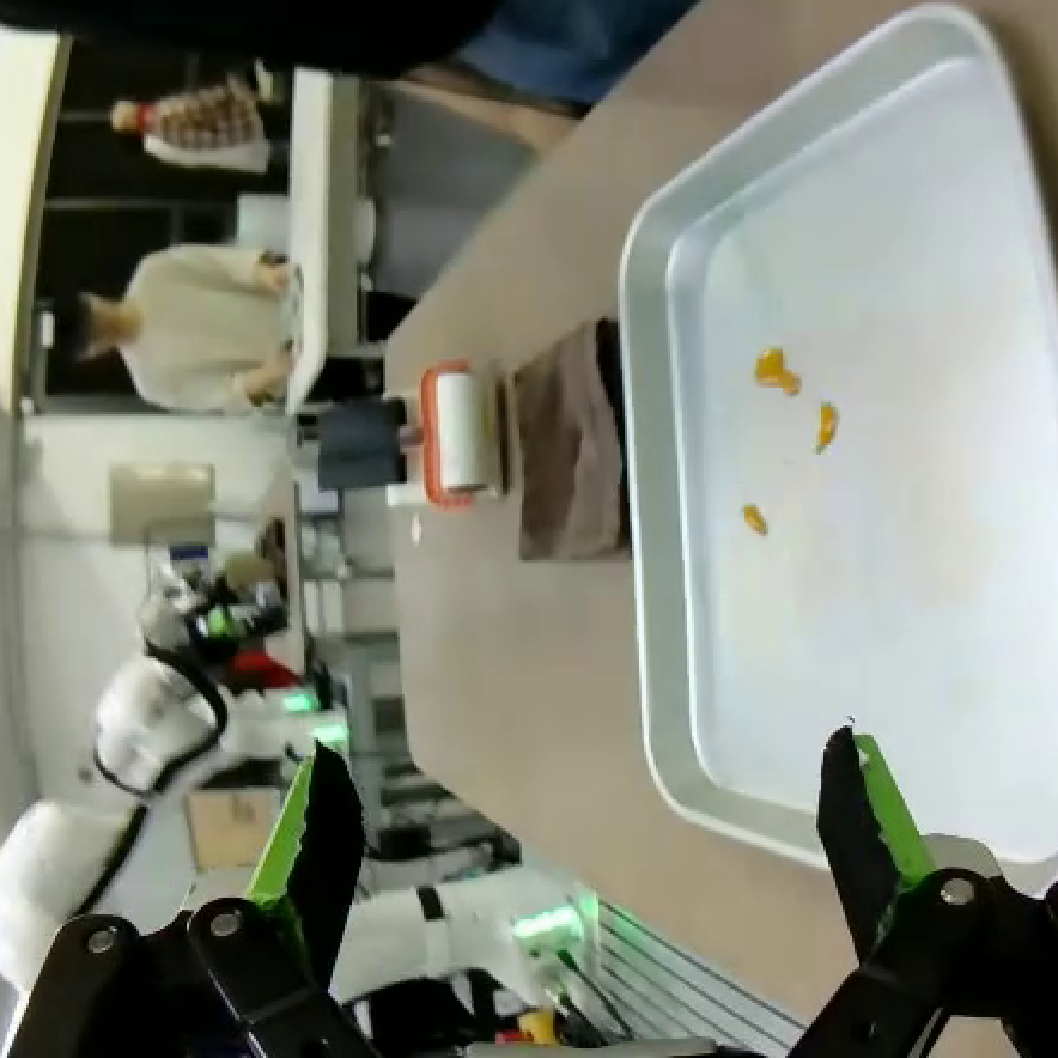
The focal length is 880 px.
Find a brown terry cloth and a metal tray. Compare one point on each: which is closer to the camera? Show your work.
Brown terry cloth: at (570, 386), depth ≈ 64.0 cm
Metal tray: at (858, 233), depth ≈ 37.3 cm
Depths: 37.3 < 64.0
Answer: metal tray
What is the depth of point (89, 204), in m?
5.21
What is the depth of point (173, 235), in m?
5.46
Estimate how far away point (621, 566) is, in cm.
60.1
